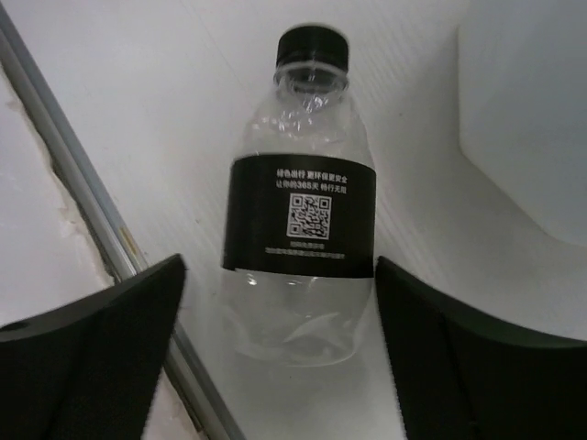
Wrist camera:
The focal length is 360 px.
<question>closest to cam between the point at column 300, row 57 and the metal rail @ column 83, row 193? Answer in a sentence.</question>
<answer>Measured from the camera, the closer of the point at column 300, row 57 and the metal rail @ column 83, row 193 is the point at column 300, row 57.</answer>
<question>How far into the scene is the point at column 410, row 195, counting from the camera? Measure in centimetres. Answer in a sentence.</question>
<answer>In camera coordinates, the point at column 410, row 195 has a depth of 17 centimetres.</answer>
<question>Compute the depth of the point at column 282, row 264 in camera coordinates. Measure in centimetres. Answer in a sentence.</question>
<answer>The range from the camera to the point at column 282, row 264 is 12 centimetres.</answer>
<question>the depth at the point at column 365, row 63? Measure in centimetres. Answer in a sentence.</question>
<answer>Measured from the camera, the point at column 365, row 63 is 18 centimetres away.</answer>
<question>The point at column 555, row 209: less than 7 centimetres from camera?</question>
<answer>No</answer>
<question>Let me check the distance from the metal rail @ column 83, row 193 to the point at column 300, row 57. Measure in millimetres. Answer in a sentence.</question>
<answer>The metal rail @ column 83, row 193 and the point at column 300, row 57 are 140 millimetres apart.</answer>
